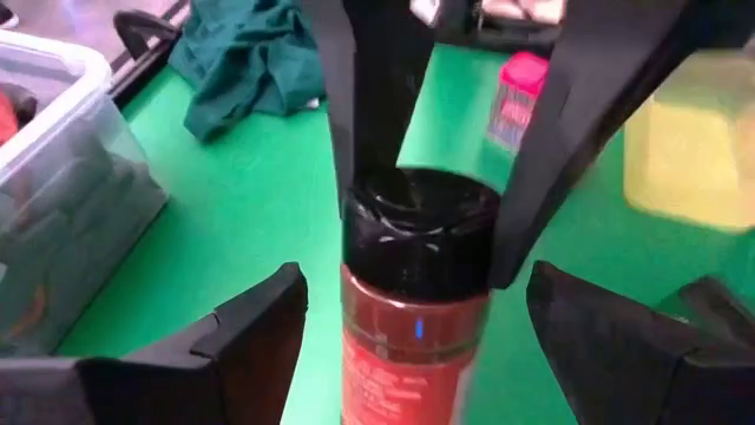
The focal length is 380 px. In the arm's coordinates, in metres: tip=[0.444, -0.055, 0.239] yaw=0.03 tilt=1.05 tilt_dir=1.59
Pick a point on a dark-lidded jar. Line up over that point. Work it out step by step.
Dark-lidded jar: at (420, 211)
Going straight down, the gripper lands at: (416, 282)
Error right in the picture: about -0.001 m
Error up in the picture: about 0.003 m
Picture right, in the arm's axes = (cos(yaw), sin(yaw)) = (cos(0.03), sin(0.03)) = (1.000, 0.030)
Picture up, in the arm's axes = (-sin(yaw), cos(yaw)) = (-0.030, 1.000)
Move = error right * picture right + error up * picture up = -0.001 * (1.000, 0.030) + 0.003 * (-0.030, 1.000) = (-0.001, 0.003) m
New position = tip + move = (0.444, -0.055) + (-0.001, 0.003) = (0.443, -0.052) m
Length of the move = sqrt((-0.001)^2 + 0.003^2) = 0.003 m
Lined up before the move (within 0.02 m)? 0.003 < 0.02, so yes
